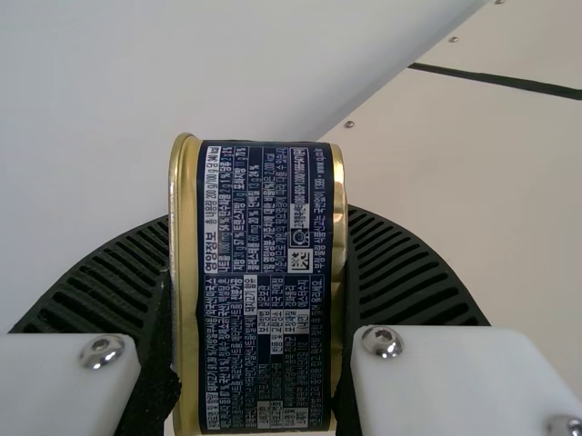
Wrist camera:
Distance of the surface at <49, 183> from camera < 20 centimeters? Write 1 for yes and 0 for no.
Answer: 0
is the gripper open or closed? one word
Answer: Open
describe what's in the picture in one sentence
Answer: A gold-edged can with a dark blue label covered in small Korean print sits between two white gripper parts with metal screws, with a black ridged round surface and pale panels behind it.
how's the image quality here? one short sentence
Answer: The lighting is even, but the image is a bit soft and grainy.
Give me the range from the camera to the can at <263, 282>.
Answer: 9.8 centimeters
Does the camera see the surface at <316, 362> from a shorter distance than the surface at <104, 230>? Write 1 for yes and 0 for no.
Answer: 1
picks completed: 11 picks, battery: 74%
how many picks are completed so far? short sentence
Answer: 11 picks are completed so far.
